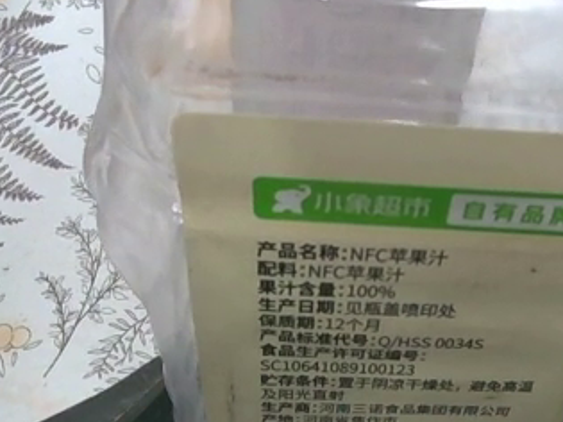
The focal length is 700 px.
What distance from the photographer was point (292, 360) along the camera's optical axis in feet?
0.28

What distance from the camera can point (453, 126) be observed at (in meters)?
0.07

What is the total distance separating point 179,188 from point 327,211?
0.049 ft

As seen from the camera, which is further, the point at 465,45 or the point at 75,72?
the point at 75,72

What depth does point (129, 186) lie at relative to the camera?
0.269 ft

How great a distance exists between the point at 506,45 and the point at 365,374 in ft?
0.14

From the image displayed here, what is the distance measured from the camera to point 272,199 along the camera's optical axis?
0.07m

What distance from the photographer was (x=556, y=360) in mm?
84

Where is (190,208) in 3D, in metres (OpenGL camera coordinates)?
(-0.009, 0.000, -0.073)

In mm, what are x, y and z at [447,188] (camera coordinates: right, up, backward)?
(17, 2, -69)

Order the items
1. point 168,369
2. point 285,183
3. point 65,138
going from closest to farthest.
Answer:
point 285,183 < point 168,369 < point 65,138

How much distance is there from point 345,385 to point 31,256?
24.1 cm

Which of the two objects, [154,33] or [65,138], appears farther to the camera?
[65,138]

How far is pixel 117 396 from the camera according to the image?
0.354ft

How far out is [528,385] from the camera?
0.286 ft

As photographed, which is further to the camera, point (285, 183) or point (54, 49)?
point (54, 49)

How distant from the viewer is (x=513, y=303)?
7.8 cm

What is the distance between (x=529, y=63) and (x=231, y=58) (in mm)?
30

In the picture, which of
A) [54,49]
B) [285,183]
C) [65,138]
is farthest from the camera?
[54,49]

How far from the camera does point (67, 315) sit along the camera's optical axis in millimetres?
290

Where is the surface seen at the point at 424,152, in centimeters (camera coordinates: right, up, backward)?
(1.4, 0.6, -6.7)
